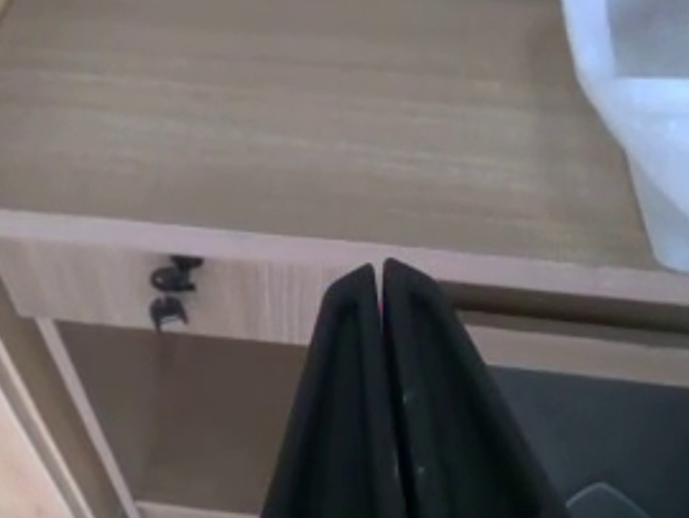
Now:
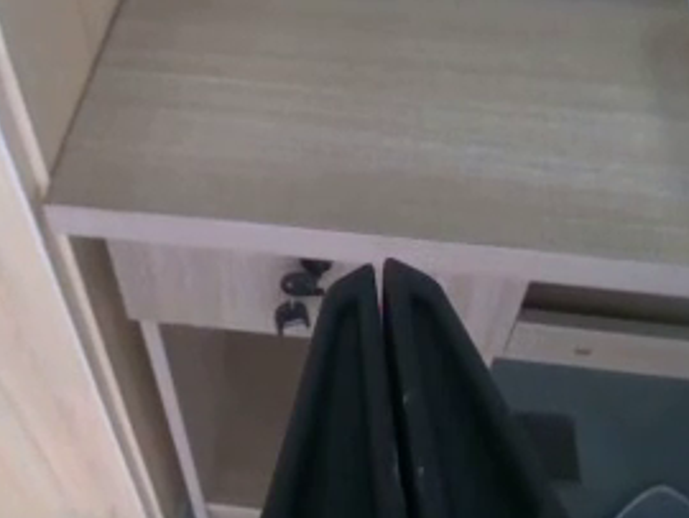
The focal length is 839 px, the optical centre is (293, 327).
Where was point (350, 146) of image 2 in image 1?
[221, 142]
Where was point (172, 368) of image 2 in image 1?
[75, 365]
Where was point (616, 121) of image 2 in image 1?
[489, 116]
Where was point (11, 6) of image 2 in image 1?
out of view
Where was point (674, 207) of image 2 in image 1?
[538, 201]
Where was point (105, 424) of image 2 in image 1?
[15, 422]
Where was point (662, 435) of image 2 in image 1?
[603, 433]
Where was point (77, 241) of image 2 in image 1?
out of view
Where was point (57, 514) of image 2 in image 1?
out of view
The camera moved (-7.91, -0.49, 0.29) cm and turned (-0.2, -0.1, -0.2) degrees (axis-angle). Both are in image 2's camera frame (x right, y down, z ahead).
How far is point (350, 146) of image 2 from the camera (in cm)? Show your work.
In image 1: (221, 142)
Lens distortion: small
With the camera's turn undone = (221, 142) rotated by (0.2, 0.1, 0.2) degrees = (223, 139)
Shift in x = 223 - 350 = -127 px
Pixels from centre = 223 - 293 = -70 px
Depth = (focal length · move right - pixels from centre · move ahead) / shift = (839 · (-7.91) - (-70) · 0.29) / (-127) = (-6636.49 - (-20.3)) / (-127) = -6616.19 / (-127) = 52.1 cm
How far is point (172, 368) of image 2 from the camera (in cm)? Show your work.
In image 1: (75, 365)
Lens distortion: small
With the camera's turn undone = (75, 365) rotated by (0.2, 0.1, 0.2) degrees = (76, 361)
Shift in x = 76 - 172 = -96 px
Pixels from centre = 76 - 293 = -217 px
Depth = (focal length · move right - pixels from centre · move ahead) / shift = (839 · (-7.91) - (-217) · 0.29) / (-96) = (-6636.49 - (-62.93)) / (-96) = -6573.56 / (-96) = 68.5 cm
